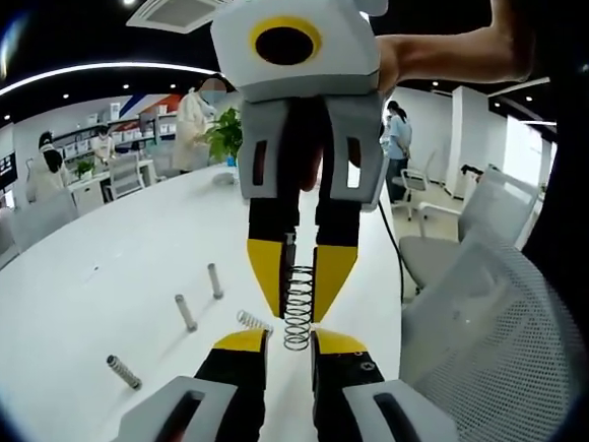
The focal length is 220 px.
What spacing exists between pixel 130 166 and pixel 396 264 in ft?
10.366

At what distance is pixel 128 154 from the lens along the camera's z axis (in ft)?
7.035

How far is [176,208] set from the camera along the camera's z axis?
663mm

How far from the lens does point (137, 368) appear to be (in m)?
0.161

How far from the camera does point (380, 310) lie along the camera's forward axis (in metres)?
0.278

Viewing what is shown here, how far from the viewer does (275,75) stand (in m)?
0.085

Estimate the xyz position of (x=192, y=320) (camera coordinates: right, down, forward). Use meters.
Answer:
(-0.132, 0.127, 0.234)

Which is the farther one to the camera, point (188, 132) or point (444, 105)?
point (444, 105)

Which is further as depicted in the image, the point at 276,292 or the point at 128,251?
the point at 128,251

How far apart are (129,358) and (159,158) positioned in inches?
91.63

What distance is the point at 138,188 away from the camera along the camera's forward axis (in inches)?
94.20

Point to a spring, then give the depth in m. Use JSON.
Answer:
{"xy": [300, 307], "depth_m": 0.115}

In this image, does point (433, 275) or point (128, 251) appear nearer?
point (128, 251)

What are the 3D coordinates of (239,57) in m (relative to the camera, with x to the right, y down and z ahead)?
(-0.024, -0.073, 0.072)

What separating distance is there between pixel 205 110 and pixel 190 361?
170.0 cm

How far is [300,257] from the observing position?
1.338ft

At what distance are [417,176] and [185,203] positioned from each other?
2.999 metres

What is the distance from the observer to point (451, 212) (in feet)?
3.331
